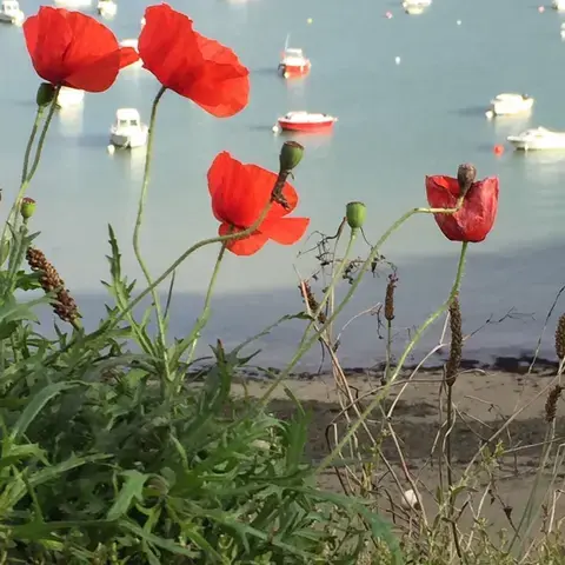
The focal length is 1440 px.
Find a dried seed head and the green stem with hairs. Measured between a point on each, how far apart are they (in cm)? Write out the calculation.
Dried seed head: at (454, 343), depth ≈ 108.7 cm
Green stem with hairs: at (138, 232), depth ≈ 100.0 cm
Offset across the image ≈ 24.4 cm
Depth offset = 108.7 - 100.0 = 8.7 cm
Distance = √(offset across the image² + depth offset²) = √(24.4² + 8.7²) = 25.9 cm
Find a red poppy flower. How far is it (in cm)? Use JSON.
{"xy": [74, 50], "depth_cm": 99.8}
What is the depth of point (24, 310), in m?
0.98
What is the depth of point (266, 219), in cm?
103.8
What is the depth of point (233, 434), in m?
0.98
